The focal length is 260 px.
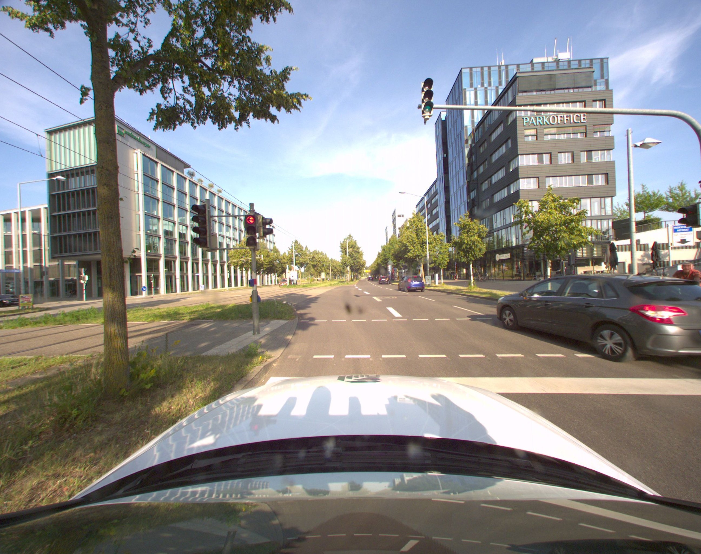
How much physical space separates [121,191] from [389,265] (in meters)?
61.3

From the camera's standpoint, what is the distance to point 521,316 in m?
6.64

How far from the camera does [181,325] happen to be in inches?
335

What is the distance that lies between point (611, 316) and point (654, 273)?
43.3 inches

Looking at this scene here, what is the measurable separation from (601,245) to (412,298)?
36.7 metres

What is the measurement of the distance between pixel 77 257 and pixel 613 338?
63.0m

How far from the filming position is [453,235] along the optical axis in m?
21.3

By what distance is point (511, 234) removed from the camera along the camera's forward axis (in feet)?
135

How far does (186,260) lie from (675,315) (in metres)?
66.2

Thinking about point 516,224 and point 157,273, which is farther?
point 157,273

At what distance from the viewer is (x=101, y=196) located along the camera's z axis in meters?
3.03

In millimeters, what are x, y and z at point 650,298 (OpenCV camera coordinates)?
(4544, 348, 4037)

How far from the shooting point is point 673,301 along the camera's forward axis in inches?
149

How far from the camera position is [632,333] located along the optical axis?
4155mm

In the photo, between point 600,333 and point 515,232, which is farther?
point 515,232

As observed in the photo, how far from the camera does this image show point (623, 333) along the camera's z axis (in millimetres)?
4354

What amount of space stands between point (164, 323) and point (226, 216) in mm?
5004

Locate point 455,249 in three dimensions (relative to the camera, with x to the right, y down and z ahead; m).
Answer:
(8.42, -2.18, 22.04)

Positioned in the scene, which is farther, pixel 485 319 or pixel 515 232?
pixel 515 232

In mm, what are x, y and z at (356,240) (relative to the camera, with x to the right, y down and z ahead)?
(207, -8004, 59950)

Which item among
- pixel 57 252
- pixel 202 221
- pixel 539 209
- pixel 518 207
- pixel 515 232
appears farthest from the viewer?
pixel 57 252

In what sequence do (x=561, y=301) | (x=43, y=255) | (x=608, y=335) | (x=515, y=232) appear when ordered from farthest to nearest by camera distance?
1. (x=43, y=255)
2. (x=515, y=232)
3. (x=561, y=301)
4. (x=608, y=335)

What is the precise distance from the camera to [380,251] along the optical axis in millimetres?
78890
